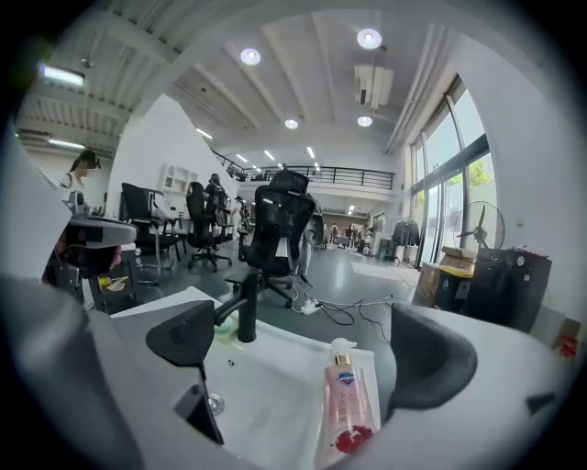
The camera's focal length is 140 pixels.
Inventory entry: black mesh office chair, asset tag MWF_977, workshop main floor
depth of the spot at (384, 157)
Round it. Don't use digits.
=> five hundred sixty-five centimetres
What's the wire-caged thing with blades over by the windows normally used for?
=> It's normally used to blow air around and cool the room.
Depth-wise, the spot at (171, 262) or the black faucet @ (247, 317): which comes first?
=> the black faucet @ (247, 317)
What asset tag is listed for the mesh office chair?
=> The asset tag listed for the chair is MWF_977.
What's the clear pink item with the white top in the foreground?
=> A pump soap bottle
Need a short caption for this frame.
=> Wrist-camera view of a sink in a workshop office
